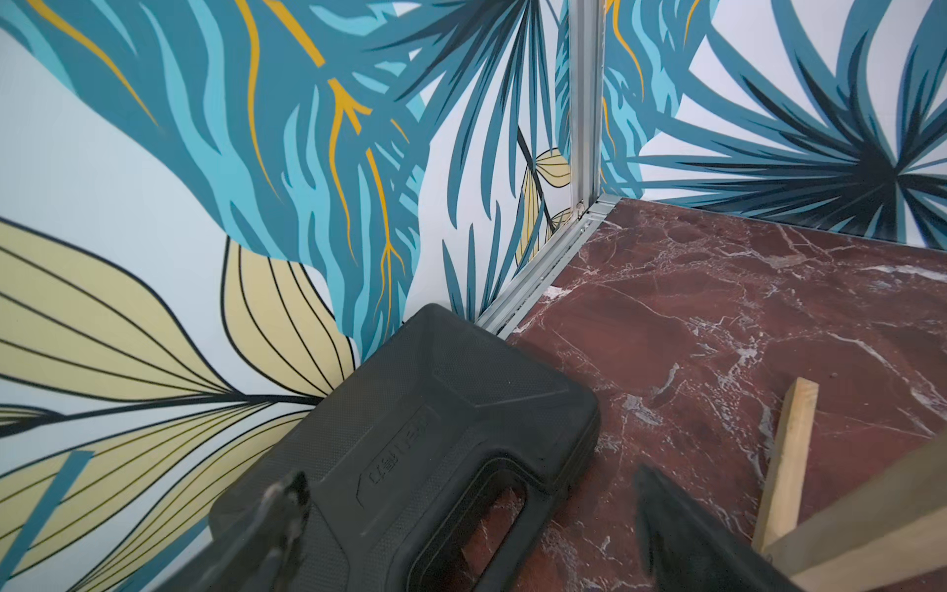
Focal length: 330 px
Question: Does the direction the gripper faces take it within 5 cm of the black case located at column 435, row 409? (Y/N)
Answer: N

Question: How far should I advance the hand so its fingertips are level with the black case located at column 435, row 409?
Answer: about 12.1 cm

